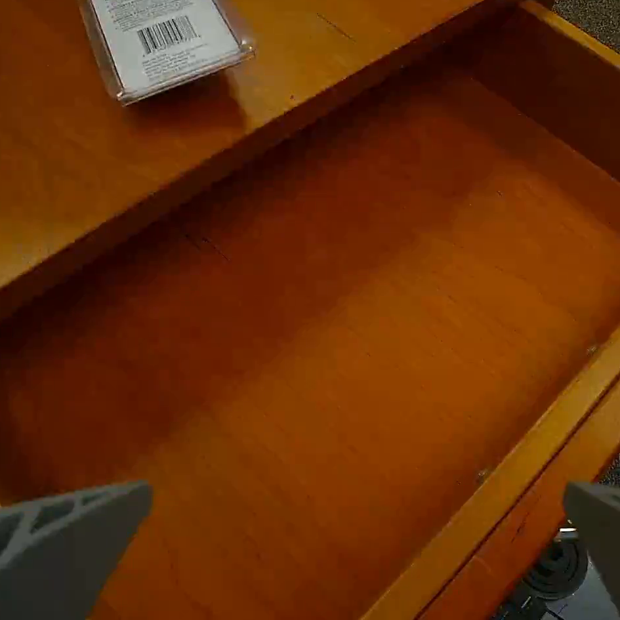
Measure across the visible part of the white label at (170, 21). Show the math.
Physical size ≈ 5.7 cm
Opposite edges: (107, 44), (215, 5)
Size in pixels = √((215 − 107)² + (44 − 5)²) = 115 px
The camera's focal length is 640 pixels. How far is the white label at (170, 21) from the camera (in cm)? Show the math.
Distance from the camera = focal length × physical size / size in pixels = 640 × 5.7 / 115 = 31.7 cm
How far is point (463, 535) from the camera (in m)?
0.24
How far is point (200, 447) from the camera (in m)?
0.32
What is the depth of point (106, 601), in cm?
28.0
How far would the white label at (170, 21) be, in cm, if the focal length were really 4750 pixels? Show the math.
Distance from the camera = focal length × physical size / size in pixels = 4750 × 5.7 / 115 = 235.4 cm
